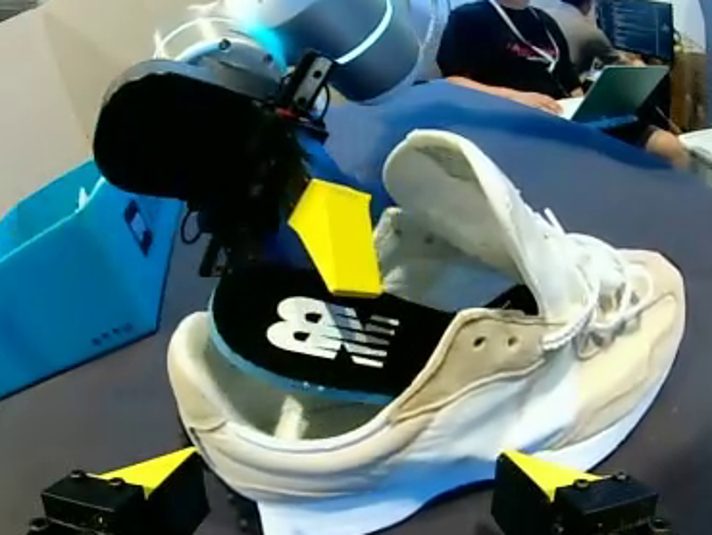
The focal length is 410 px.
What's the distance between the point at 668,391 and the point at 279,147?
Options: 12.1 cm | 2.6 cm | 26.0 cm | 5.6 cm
26.0 cm
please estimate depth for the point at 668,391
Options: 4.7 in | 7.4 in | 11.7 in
7.4 in
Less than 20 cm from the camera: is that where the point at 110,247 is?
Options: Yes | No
No
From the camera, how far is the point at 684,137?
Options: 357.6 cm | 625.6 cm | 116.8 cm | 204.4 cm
116.8 cm
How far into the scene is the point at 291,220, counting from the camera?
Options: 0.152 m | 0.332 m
0.152 m
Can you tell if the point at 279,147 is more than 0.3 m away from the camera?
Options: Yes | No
No
